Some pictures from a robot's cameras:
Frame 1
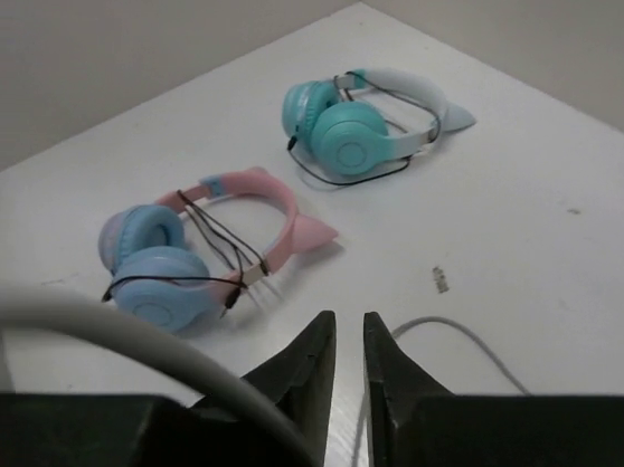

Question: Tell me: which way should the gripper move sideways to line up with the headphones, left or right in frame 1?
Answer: left

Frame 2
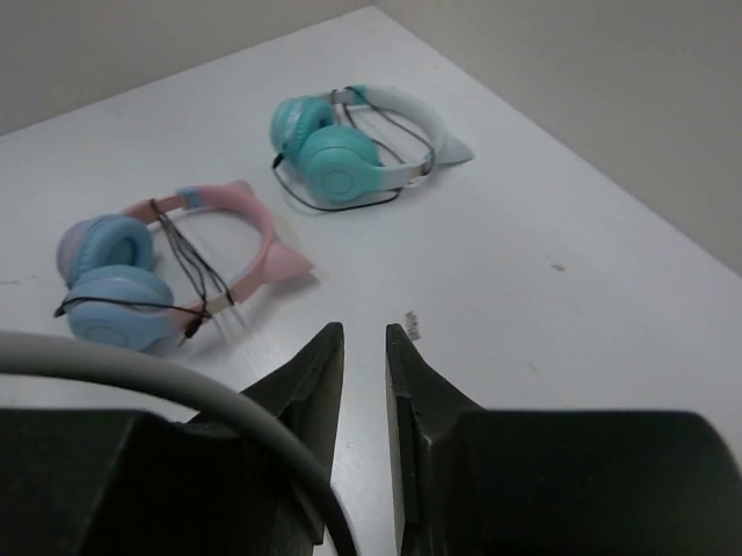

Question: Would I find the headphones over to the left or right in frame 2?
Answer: left

